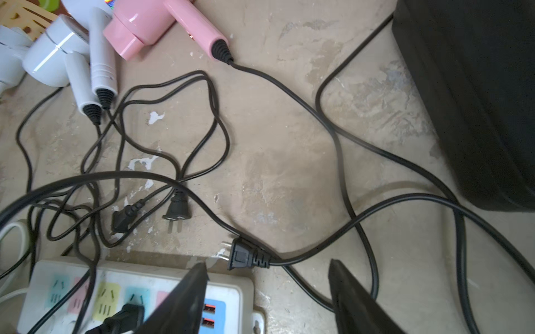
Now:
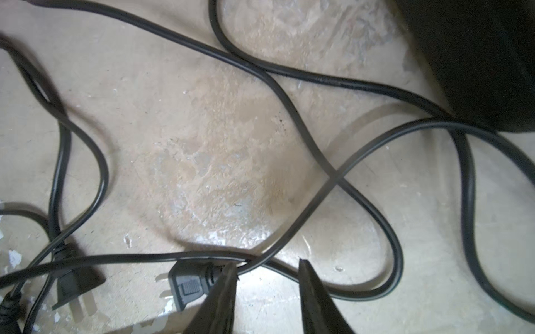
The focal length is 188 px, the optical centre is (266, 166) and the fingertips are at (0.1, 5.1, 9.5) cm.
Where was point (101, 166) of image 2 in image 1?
[226, 148]
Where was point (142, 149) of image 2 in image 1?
[249, 148]
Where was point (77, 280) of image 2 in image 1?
[181, 207]
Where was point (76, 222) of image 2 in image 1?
[193, 175]
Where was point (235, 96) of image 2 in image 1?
[315, 137]
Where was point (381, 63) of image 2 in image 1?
[415, 146]
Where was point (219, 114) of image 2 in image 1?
[302, 143]
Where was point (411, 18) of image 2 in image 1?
[439, 127]
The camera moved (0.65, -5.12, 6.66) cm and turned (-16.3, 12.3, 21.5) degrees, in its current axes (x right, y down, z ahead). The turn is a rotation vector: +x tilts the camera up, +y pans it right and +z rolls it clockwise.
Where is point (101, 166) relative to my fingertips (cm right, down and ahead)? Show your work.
Same point in image 1: (226, 148)
Lens distortion: small
Corrected for the turn = (226, 148) rotated by (16.3, -12.3, -21.5) degrees = (162, 115)
Parallax in x = 162 - 101 = 61 px
Pixels from centre = 162 - 266 = -104 px
Depth = (focal length · move right - pixels from centre · move ahead) / parallax = (188 · 0.65 - (-104) · 6.66) / 61 = (122.2 - (-692.64)) / 61 = 814.84 / 61 = 13.4 cm
Right of the camera = (x - centre x) · depth / focal length = (101 - 266) · 13.4 / 188 = -11.8 cm
Down from the camera = (y - centre y) · depth / focal length = (166 - 166) · 13.4 / 188 = 0.0 cm
Offset = (right, down, depth) - fingertips = (-11.8, 0.0, 13.4) - (0.1, 5.1, 9.5) = (-11.9, -5.1, 3.9) cm
If I closed now, would that point be between the fingertips? no
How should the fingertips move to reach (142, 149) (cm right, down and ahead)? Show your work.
Same point in image 1: (249, 148)
Lens distortion: small
Corrected for the turn = (249, 148) rotated by (16.3, -12.3, -21.5) degrees = (188, 107)
Parallax in x = 188 - 142 = 46 px
Pixels from centre = 188 - 266 = -78 px
Depth = (focal length · move right - pixels from centre · move ahead) / parallax = (188 · 0.65 - (-78) · 6.66) / 46 = (122.2 - (-519.48)) / 46 = 641.68 / 46 = 13.9 cm
Right of the camera = (x - centre x) · depth / focal length = (142 - 266) · 13.9 / 188 = -9.2 cm
Down from the camera = (y - centre y) · depth / focal length = (149 - 166) · 13.9 / 188 = -1.3 cm
Offset = (right, down, depth) - fingertips = (-9.2, -1.3, 13.9) - (0.1, 5.1, 9.5) = (-9.3, -6.4, 4.4) cm
If I closed now, would that point be between the fingertips? no
